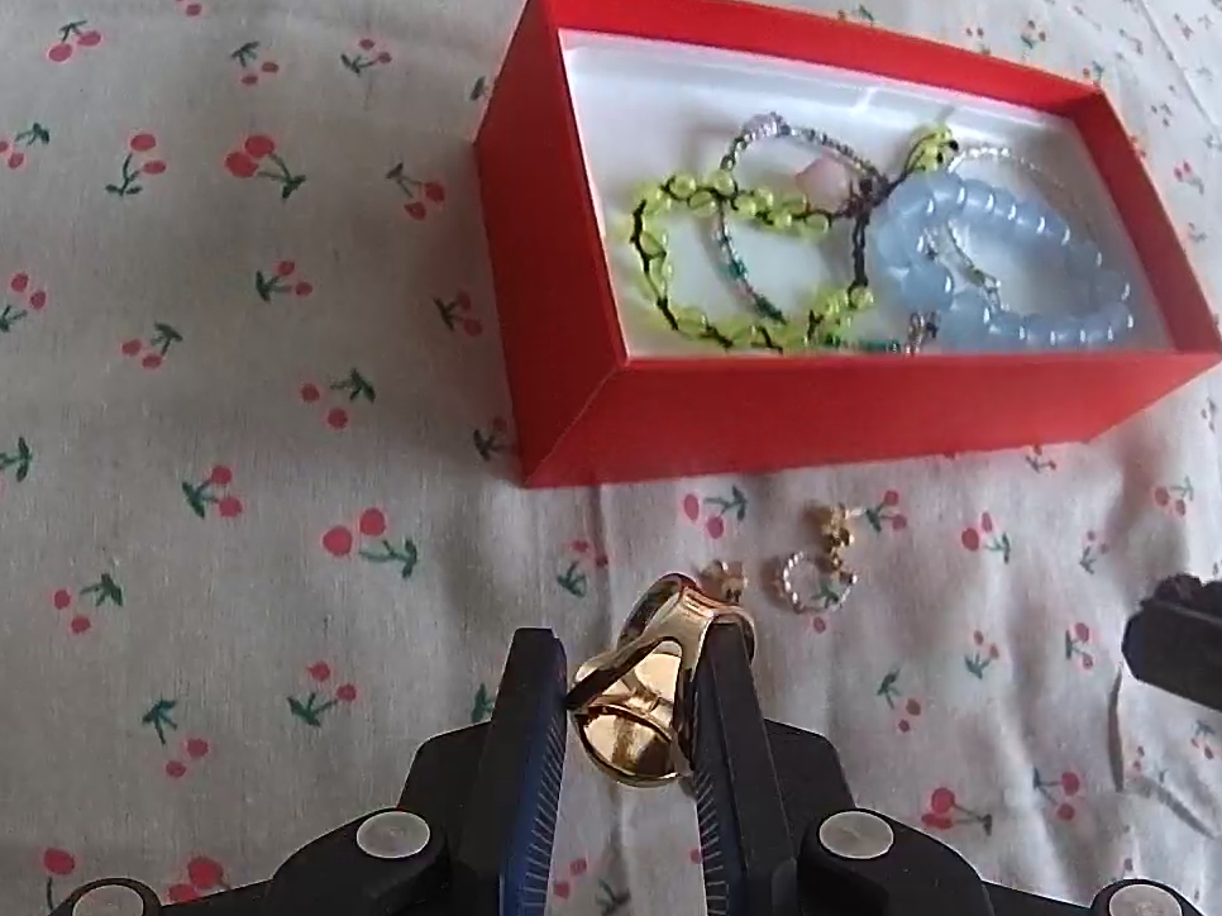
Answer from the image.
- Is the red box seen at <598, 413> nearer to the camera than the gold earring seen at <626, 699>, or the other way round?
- The gold earring, it seems.
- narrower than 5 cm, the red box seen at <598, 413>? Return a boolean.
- false
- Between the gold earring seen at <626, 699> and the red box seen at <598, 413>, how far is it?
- My estimate is 5.5 cm.
